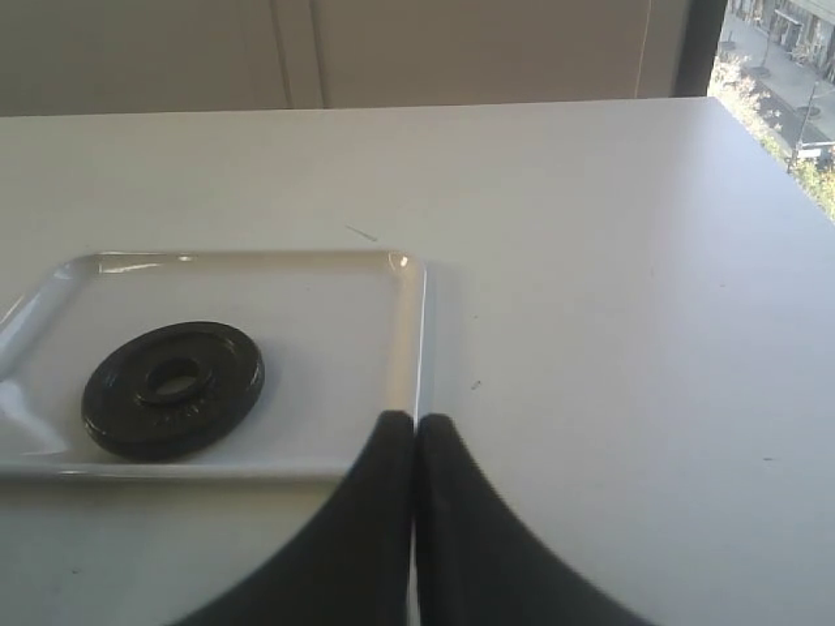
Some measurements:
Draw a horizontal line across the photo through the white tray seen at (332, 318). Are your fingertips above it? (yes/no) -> No.
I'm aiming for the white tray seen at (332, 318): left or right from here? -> Left.
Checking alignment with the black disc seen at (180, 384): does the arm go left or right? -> Left.
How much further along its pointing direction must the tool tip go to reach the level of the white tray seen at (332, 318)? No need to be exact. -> 29 centimeters.
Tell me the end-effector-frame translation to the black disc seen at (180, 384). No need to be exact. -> Left 13 centimeters, down 11 centimeters, forward 23 centimeters.
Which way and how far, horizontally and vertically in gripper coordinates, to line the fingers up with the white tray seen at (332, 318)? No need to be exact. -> Left 5 centimeters, down 10 centimeters.
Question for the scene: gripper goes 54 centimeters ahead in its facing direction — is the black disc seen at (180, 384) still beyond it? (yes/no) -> No.
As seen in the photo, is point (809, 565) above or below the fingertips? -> Below.
